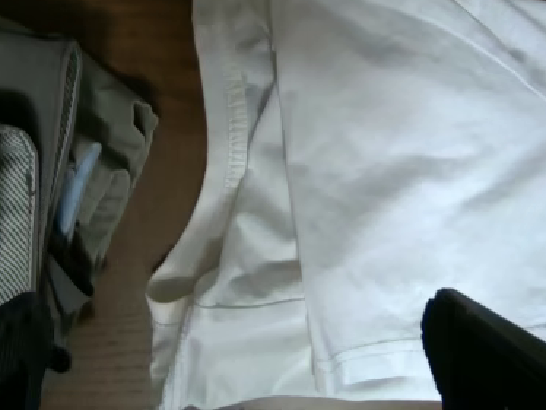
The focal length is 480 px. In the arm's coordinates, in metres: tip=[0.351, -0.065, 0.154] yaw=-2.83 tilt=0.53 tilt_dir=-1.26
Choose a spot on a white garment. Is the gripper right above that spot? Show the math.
White garment: at (457, 127)
Spot straight below the gripper: (238, 234)
Error right in the image: about 0.115 m
Error up in the image: about 0.056 m
Image right, in the arm's axes = (cos(yaw), sin(yaw)) = (cos(-2.83), sin(-2.83)) = (-0.952, -0.307)
Image up, in the arm's axes = (-sin(yaw), cos(yaw)) = (0.307, -0.952)
Move = error right * image right + error up * image up = 0.115 * (-0.952, -0.307) + 0.056 * (0.307, -0.952) = (-0.092, -0.089) m
New position = tip + move = (0.351, -0.065) + (-0.092, -0.089) = (0.259, -0.154) m
Length of the move = sqrt((-0.092)^2 + (-0.089)^2) = 0.128 m
Lined up (within 0.02 m)? 0.128 >= 0.02, so no
